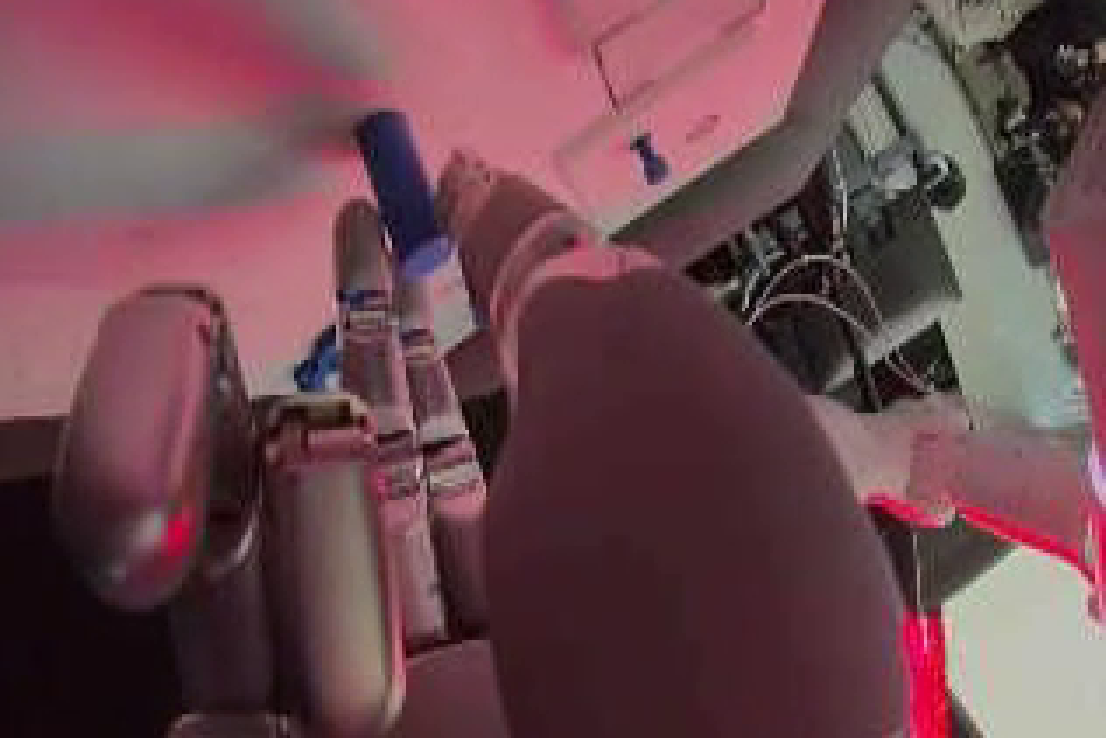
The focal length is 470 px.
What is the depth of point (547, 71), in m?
0.162
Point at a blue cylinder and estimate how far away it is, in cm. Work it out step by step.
Pixel: (386, 141)
Endpoints: (376, 113), (429, 272)
Span in pixels = sqrt((429 - 376)^2 + (272 - 113)^2) = 168 px
Actual span: about 4.5 cm
Depth = focal length * actual span / span in pixels = 470 * 4.5 / 168 = 12.6 cm
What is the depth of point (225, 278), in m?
0.157
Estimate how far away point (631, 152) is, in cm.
24.1
